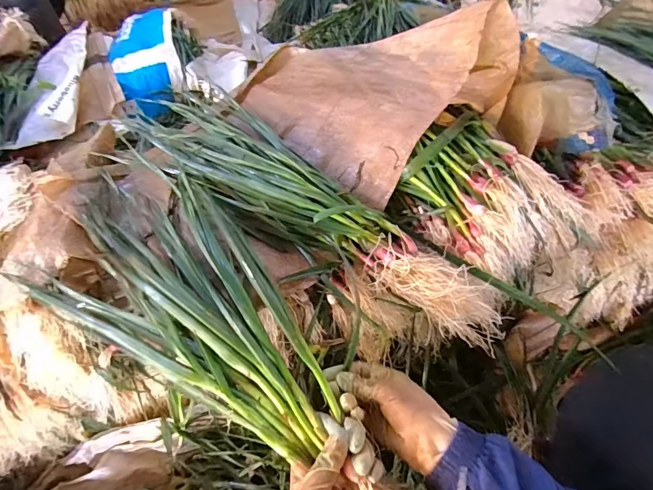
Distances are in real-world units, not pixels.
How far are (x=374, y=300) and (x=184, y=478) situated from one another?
0.496 meters

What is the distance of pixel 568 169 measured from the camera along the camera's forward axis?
2.044 ft

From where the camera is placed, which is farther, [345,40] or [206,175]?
[345,40]

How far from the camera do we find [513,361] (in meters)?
0.624

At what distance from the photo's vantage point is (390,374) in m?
0.429

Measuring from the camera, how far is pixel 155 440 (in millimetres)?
681

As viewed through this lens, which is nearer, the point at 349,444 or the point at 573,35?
the point at 349,444

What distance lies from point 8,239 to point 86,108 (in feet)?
2.006

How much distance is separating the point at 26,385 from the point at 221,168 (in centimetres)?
44.3

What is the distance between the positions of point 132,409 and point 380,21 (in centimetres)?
125.4

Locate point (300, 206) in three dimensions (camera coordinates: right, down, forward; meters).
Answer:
(-0.038, -0.056, 0.572)

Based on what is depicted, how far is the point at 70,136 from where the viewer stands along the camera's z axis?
1056 mm

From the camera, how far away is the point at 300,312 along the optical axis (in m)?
0.585

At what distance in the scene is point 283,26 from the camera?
1820 mm

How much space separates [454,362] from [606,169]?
1.254 feet

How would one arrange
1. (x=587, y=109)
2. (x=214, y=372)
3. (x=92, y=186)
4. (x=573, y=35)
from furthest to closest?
1. (x=573, y=35)
2. (x=92, y=186)
3. (x=587, y=109)
4. (x=214, y=372)

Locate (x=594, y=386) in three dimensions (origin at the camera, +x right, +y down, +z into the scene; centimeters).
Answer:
(31.8, 16.8, 46.7)

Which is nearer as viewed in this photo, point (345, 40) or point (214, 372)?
point (214, 372)

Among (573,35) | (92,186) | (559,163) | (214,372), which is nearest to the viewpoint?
(214,372)

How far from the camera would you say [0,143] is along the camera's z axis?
102.1cm

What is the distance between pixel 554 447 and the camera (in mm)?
500

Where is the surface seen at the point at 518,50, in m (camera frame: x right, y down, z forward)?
(0.297, -0.300, 0.608)

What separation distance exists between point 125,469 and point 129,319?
0.396 metres
